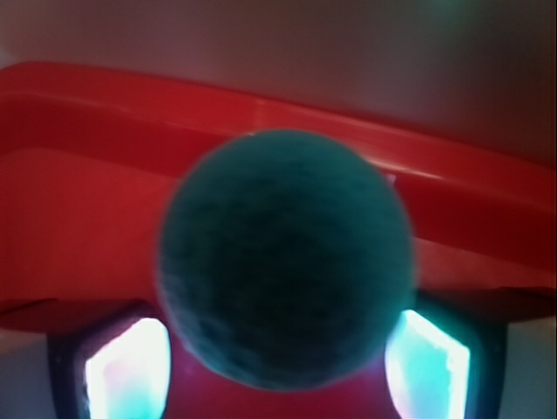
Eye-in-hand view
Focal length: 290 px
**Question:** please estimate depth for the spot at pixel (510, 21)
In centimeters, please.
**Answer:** Around 7.9 cm.

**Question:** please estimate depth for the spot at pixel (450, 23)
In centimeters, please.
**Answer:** Around 8.2 cm.

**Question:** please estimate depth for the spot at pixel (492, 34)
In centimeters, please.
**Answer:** Around 8.1 cm.

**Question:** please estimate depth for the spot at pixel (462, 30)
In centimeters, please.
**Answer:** Around 8.2 cm.

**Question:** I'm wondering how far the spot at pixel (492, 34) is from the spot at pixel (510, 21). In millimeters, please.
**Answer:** roughly 9 mm

